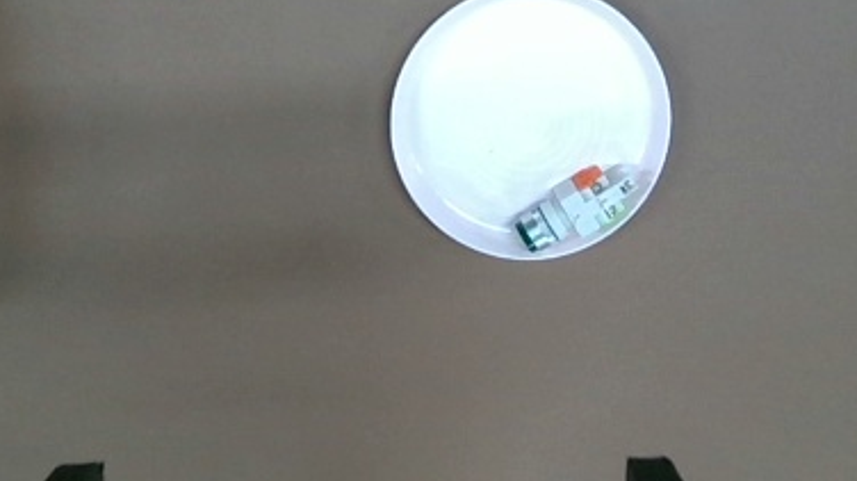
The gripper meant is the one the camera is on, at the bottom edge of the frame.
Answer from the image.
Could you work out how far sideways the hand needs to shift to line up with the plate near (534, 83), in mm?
Best guess: 88 mm to the right.
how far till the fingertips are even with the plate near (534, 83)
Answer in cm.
Looks like 44 cm.
